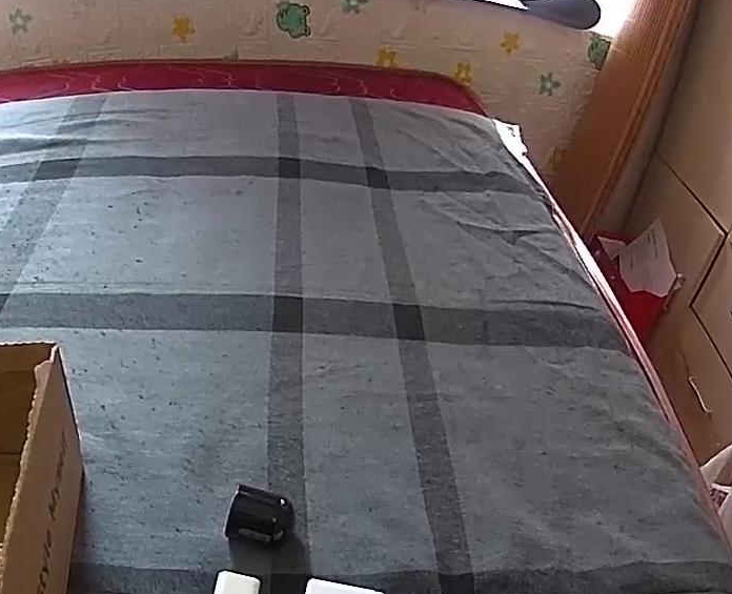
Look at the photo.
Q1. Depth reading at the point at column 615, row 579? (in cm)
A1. 42.0 cm from the camera.

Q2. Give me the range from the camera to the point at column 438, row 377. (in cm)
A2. About 57.3 cm from the camera.

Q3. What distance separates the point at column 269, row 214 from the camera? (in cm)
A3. It's about 74.9 cm away.

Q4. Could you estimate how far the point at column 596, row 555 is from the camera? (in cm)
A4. Approximately 43.8 cm.

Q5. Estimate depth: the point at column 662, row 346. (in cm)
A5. It's about 142.3 cm away.

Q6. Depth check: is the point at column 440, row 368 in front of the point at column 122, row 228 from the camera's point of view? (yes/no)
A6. Yes

